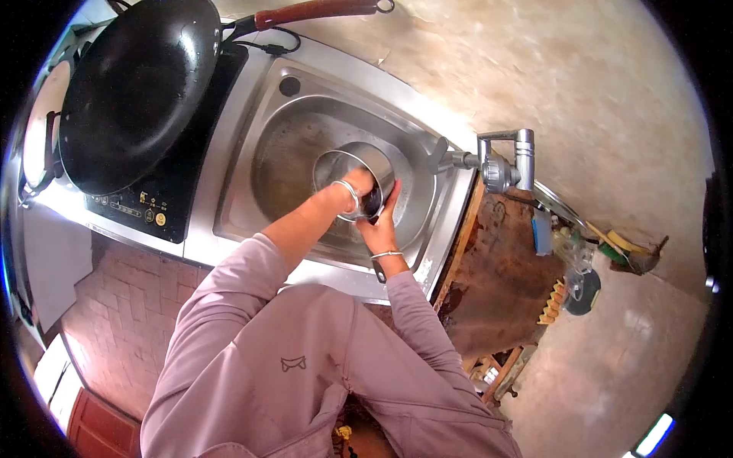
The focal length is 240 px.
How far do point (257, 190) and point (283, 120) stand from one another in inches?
6.81

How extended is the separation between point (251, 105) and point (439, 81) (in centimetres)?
36.8

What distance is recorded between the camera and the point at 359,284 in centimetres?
50.8

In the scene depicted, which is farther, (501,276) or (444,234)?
(501,276)

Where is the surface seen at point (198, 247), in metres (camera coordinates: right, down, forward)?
(-0.321, 0.030, 0.374)

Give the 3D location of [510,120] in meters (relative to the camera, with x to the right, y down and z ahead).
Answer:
(0.318, -0.243, 0.393)

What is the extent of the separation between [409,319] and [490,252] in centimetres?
48.4

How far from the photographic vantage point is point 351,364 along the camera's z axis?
262 millimetres

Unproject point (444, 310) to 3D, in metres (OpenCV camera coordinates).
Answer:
(0.250, 0.241, 0.666)

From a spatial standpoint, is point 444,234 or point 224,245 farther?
point 444,234

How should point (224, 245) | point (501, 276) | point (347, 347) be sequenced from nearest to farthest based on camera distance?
1. point (347, 347)
2. point (224, 245)
3. point (501, 276)

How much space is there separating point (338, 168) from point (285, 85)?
20.6 centimetres

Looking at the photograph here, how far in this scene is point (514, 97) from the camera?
0.315 metres

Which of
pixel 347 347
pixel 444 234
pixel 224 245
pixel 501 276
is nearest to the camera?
pixel 347 347

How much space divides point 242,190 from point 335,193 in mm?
176

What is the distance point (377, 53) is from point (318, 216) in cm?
33.9

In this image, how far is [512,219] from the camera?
2.307 ft

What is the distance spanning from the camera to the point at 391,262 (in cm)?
38.5

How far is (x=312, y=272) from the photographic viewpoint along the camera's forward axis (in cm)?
49.7

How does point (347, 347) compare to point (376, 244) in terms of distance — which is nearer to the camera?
point (347, 347)

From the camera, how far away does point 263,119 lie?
356 millimetres

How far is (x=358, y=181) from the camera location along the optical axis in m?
0.366

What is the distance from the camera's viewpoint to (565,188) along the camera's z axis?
56.3 centimetres
